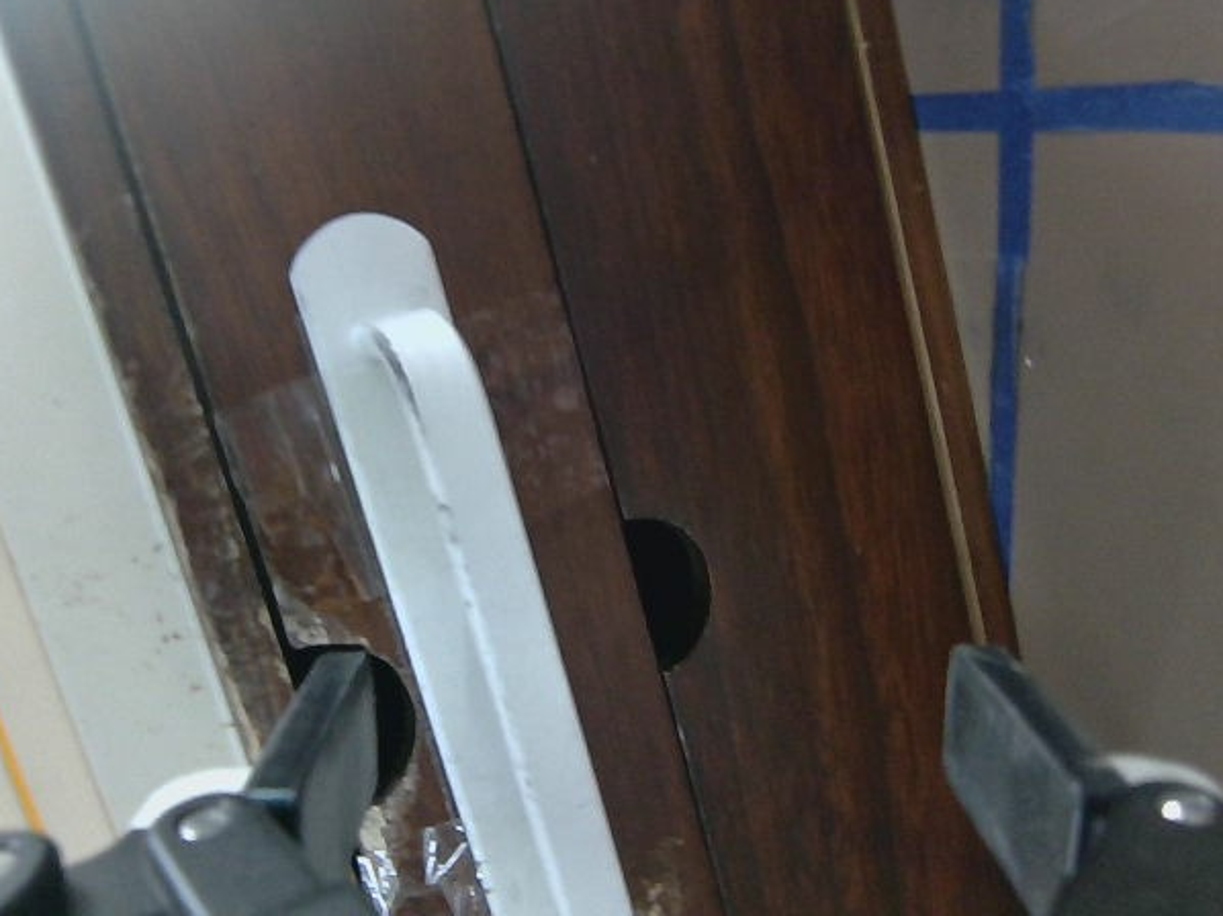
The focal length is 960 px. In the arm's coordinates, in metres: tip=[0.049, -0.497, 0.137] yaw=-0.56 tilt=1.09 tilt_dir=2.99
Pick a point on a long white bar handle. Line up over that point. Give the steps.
Long white bar handle: pixel (397, 373)
Spot straight below the gripper: (1189, 424)
Gap right in the picture ≈ -0.053 m
Gap up in the picture ≈ 0.034 m
Picture right, in the arm's axes = (cos(yaw), sin(yaw)) = (cos(-0.56), sin(-0.56)) = (0.847, -0.531)
Picture up, in the arm's axes = (-sin(yaw), cos(yaw)) = (0.531, 0.847)
Move = gap right × picture right + gap up × picture up = -0.053 × (0.847, -0.531) + 0.034 × (0.531, 0.847) = (-0.027, 0.057) m
New position = tip + move = (0.049, -0.497) + (-0.027, 0.057) = (0.022, -0.440) m
Length of the move = √((-0.027)² + 0.057²) = 0.063 m
Lined up before moving (within 0.02 m)? 0.063 ≥ 0.02, so no
